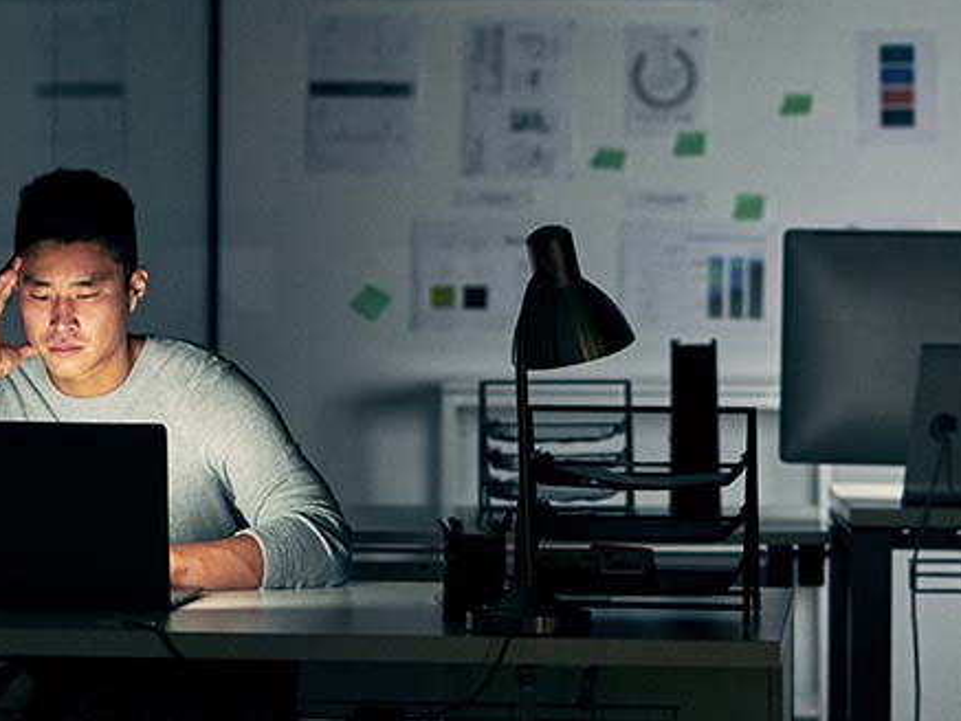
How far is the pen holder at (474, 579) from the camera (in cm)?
337.3
